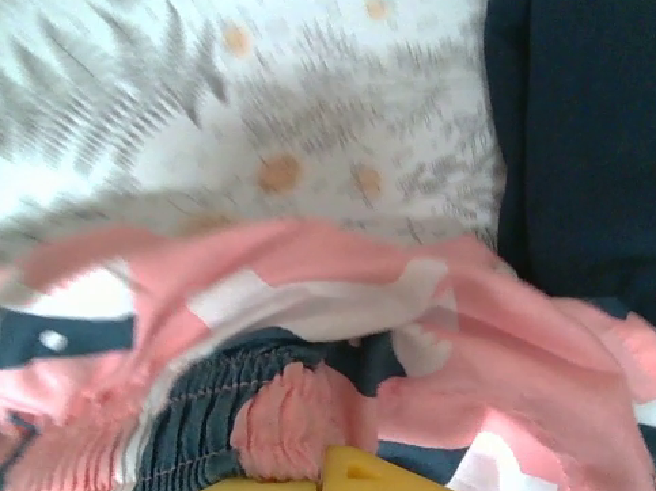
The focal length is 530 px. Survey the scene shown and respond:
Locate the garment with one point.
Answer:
(321,288)

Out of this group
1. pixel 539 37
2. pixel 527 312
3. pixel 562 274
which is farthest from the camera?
pixel 539 37

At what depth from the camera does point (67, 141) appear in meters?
0.281

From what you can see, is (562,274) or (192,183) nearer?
(562,274)

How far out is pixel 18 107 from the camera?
0.287 m

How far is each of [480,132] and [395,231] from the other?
0.068m

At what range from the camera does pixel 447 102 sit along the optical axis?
0.281 meters

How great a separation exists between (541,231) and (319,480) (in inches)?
7.49

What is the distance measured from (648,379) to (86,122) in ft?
0.939

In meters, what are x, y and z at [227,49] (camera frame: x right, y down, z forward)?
(-0.055, -0.106, 0.291)

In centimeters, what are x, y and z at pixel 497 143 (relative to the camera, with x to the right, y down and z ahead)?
(8.6, -5.2, 27.4)

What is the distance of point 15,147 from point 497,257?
25.6 centimetres

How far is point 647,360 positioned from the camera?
0.625 feet

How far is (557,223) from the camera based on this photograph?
237 millimetres

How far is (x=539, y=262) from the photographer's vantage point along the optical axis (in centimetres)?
23.0

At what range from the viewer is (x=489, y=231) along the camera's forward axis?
0.263 meters

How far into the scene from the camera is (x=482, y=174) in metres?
0.271

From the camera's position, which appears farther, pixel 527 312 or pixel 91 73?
pixel 91 73
